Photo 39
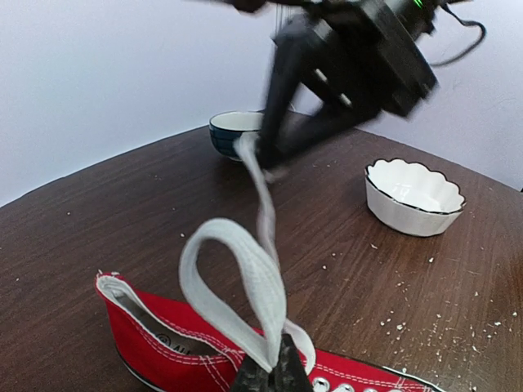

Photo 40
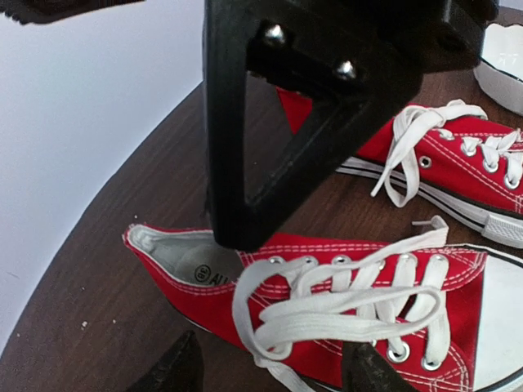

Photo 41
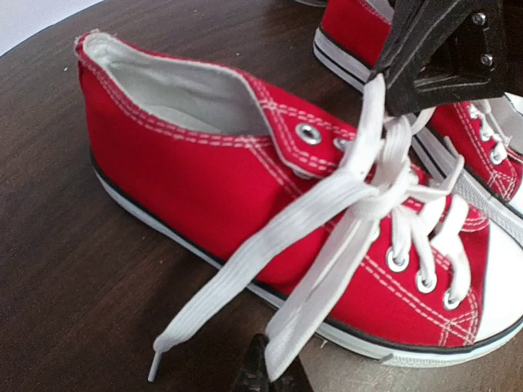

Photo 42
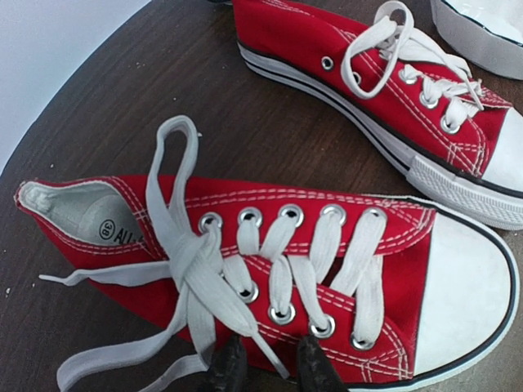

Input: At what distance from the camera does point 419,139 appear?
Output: Approximately 11.7 centimetres
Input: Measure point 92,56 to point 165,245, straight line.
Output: Approximately 37.5 centimetres
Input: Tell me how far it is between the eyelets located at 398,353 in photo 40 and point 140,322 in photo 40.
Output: Approximately 20.8 centimetres
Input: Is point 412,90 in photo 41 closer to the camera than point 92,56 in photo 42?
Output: Yep
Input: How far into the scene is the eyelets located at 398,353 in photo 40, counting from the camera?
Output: Approximately 9.6 centimetres
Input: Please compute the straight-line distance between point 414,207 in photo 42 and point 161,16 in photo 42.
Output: Approximately 37.7 centimetres
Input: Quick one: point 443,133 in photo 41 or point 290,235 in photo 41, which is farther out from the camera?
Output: Point 443,133 in photo 41
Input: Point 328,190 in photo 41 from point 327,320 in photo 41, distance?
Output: Approximately 5.1 centimetres
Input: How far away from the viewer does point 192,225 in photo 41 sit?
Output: Approximately 9.4 centimetres
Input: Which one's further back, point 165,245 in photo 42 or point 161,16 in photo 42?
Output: Point 161,16 in photo 42
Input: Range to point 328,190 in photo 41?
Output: Approximately 7.6 centimetres
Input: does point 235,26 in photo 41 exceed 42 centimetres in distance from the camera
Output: Nope
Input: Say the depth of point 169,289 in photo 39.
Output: Approximately 22.2 centimetres
